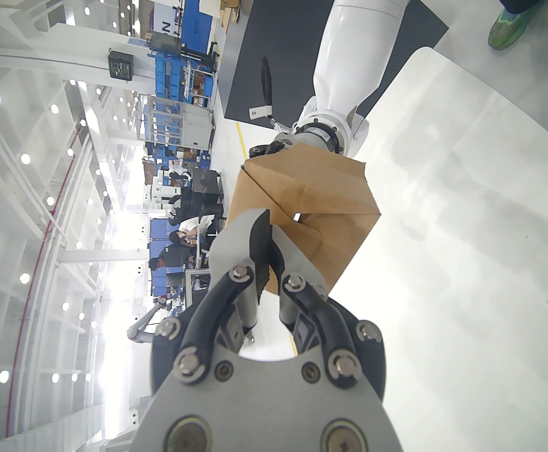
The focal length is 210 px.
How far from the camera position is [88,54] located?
4397mm

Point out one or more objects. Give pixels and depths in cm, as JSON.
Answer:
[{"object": "carton", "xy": [308, 184], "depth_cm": 12.0}, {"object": "table", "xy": [449, 170], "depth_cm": 36.0}]

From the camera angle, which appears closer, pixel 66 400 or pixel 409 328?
pixel 409 328

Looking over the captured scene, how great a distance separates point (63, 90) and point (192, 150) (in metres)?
3.596

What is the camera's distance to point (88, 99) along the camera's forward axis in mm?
5382

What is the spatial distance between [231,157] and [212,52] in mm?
3402

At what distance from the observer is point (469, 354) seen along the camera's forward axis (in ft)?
1.063

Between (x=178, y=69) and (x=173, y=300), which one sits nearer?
(x=173, y=300)

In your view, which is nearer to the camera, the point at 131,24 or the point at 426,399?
the point at 426,399

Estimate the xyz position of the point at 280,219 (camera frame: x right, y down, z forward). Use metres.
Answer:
(0.008, -0.006, 0.128)

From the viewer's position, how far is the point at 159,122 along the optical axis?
5.197 m

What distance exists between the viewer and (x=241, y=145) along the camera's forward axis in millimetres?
3496

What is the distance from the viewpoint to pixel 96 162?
623.8 centimetres

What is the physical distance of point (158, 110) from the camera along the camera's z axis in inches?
201.44

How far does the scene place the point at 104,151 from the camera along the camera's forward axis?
20.112 ft

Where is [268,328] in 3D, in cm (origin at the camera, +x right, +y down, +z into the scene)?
(1.4, 123.2, 251.5)

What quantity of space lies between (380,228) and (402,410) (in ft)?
1.370

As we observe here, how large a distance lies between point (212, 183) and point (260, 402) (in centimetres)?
483.6
